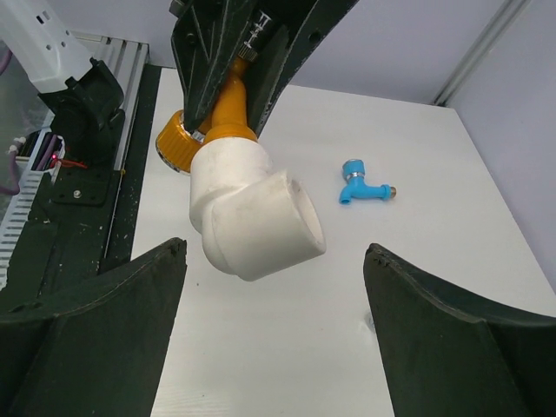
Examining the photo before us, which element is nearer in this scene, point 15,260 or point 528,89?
point 15,260

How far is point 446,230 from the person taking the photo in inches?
23.80

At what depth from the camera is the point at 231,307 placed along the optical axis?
0.446 metres

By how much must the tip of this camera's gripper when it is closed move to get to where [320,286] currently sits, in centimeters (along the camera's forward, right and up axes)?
(34.1, 6.2, -9.5)

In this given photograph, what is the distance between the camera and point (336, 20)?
0.641 feet

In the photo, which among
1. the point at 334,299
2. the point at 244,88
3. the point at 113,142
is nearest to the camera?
the point at 244,88

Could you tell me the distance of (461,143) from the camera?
760 mm

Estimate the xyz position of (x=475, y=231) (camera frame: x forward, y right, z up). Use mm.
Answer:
(619, 360, -43)

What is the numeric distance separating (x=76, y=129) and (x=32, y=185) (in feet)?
0.394

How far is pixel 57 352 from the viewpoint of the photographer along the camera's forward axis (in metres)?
0.065

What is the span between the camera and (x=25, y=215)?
45.0 centimetres

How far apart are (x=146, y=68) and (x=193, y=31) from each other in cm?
54.2

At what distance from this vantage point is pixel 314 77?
80.7 centimetres

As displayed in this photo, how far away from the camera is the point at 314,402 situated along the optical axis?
40.4 cm

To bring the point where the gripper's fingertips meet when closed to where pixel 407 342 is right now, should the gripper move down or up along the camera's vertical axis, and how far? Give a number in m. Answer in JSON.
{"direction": "down", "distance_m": 0.021}

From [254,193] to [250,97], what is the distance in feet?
0.325

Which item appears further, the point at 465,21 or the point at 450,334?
the point at 465,21

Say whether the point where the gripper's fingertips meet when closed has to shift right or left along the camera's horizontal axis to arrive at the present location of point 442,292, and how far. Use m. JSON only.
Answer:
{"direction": "right", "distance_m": 0.046}

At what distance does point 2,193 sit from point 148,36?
1.388 ft

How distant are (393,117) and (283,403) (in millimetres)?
616

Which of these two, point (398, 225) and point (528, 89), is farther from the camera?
point (528, 89)

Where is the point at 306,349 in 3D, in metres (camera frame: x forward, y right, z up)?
(0.436, 0.035, -0.182)

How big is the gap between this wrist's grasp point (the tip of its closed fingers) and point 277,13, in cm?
14.4

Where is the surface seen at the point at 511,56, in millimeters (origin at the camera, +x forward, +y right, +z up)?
(690, 476, 312)

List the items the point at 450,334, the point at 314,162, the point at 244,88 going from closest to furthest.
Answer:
the point at 450,334, the point at 244,88, the point at 314,162

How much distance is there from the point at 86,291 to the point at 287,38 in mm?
166

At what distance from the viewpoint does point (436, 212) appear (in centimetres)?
62.3
